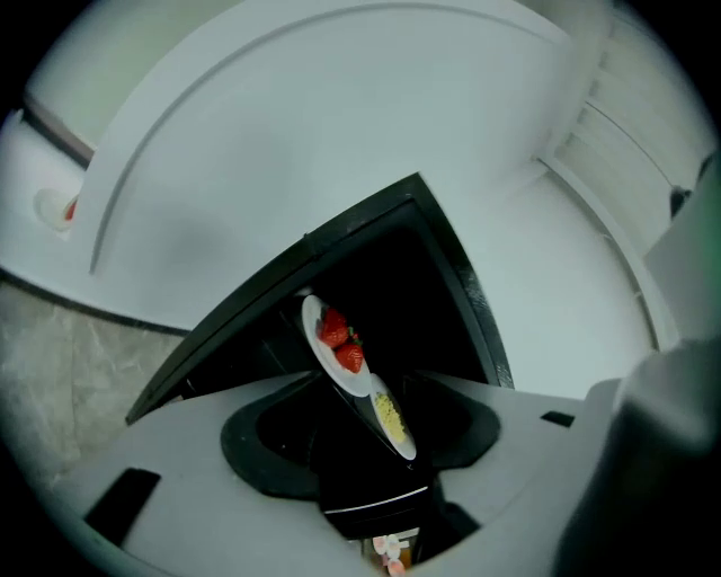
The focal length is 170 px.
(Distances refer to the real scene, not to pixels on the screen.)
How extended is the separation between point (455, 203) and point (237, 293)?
1.108 metres

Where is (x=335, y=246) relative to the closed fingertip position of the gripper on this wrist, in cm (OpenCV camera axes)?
(-2.9, -8.6, 1.9)

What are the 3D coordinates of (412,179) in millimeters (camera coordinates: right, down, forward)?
(42, -90, 124)

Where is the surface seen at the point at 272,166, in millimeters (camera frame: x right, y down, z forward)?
(-221, -297, 334)

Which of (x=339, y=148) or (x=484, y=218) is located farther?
(x=484, y=218)

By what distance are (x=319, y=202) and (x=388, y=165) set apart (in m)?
0.259

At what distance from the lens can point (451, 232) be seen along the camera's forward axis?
13.0 centimetres

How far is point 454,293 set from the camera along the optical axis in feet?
0.442

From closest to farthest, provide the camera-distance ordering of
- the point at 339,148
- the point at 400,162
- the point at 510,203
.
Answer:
the point at 339,148 → the point at 400,162 → the point at 510,203

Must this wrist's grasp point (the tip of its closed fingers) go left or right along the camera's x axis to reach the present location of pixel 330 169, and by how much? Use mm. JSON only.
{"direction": "left", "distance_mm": 98}

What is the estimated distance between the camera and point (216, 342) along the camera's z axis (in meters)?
0.135

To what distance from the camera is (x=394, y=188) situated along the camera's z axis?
12.5 cm

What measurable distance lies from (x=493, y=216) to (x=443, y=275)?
1099 millimetres

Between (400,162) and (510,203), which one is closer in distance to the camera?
(400,162)

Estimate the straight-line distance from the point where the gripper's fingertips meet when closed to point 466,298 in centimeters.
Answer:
9.7

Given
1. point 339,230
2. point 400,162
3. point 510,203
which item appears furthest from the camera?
point 510,203

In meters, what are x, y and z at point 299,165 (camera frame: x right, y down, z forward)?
(-0.163, -0.316, 0.366)

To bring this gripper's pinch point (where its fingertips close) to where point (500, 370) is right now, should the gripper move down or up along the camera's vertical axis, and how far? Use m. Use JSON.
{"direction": "down", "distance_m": 0.035}

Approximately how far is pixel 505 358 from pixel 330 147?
0.547 m

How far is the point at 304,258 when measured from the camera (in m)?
0.129

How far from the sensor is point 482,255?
81.5cm

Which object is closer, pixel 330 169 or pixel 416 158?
pixel 330 169

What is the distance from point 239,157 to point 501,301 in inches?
45.69

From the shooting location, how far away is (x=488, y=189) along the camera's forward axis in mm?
870

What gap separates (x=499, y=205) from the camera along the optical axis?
84.1 centimetres

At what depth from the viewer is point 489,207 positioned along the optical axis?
85.0 centimetres

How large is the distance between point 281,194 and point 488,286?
3.253 ft
